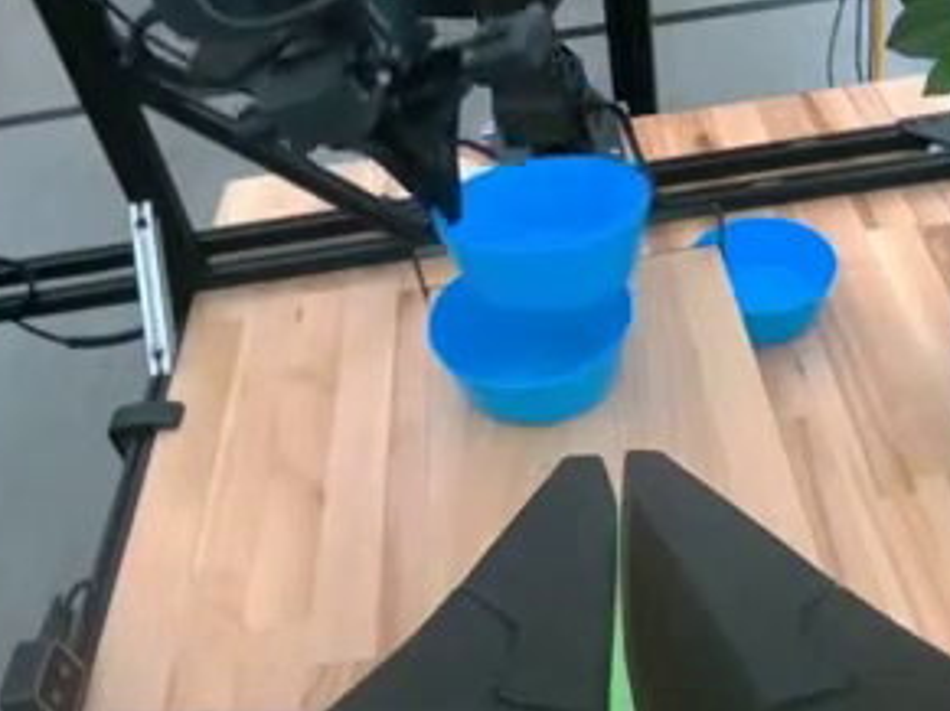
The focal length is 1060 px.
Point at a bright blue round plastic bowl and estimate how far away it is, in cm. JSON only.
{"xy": [543, 216], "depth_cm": 62.5}
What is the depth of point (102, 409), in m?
2.121
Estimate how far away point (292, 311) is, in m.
0.956
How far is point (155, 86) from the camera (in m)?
0.866
